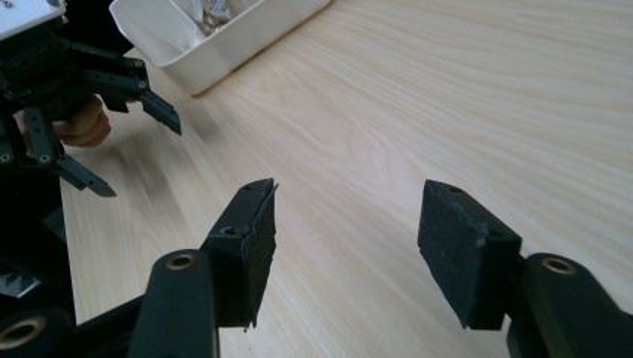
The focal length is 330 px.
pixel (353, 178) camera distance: 23.0 centimeters
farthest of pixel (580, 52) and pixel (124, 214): pixel (124, 214)
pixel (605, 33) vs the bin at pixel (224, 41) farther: the bin at pixel (224, 41)
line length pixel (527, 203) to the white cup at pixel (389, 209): can't see any white cup
